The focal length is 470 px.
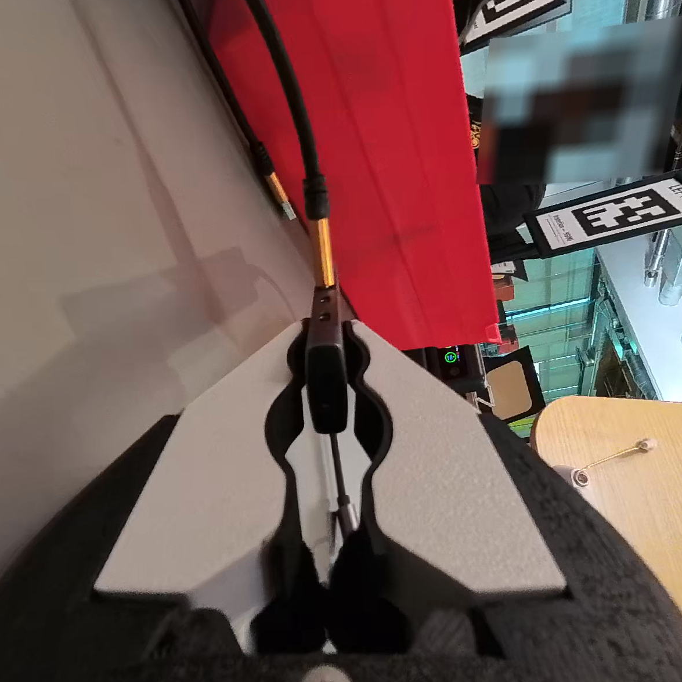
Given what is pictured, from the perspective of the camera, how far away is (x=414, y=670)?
4.9 centimetres

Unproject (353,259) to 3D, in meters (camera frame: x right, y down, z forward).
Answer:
(0.008, -0.051, 0.311)

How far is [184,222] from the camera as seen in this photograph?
0.542ft

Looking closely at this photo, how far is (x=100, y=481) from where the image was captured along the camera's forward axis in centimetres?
7.8

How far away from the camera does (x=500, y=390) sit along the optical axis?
2838mm

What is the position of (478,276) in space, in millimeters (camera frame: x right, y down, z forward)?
(90, -40, 313)

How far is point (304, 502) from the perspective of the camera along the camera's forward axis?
0.204 m

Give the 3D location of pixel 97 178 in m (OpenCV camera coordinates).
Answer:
(-0.066, -0.043, 0.128)

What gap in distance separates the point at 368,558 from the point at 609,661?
3.4cm

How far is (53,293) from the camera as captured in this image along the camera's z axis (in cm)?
10.4

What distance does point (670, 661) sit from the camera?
0.054 meters

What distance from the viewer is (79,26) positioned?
0.137m

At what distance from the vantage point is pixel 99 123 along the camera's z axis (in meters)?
0.135
